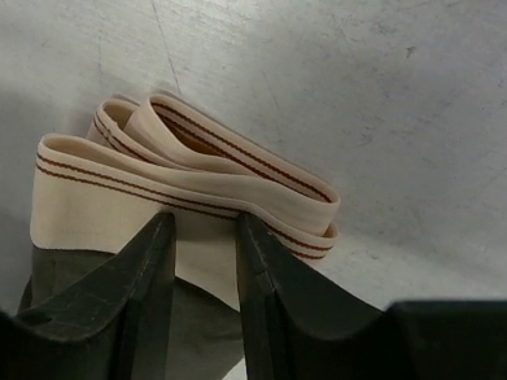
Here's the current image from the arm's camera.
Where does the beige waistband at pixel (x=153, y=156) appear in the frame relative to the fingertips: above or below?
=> The beige waistband at pixel (x=153, y=156) appears above the fingertips in the frame.
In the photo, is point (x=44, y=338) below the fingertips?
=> Yes.
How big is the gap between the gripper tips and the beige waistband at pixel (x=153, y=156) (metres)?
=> Something like 0.022 metres.
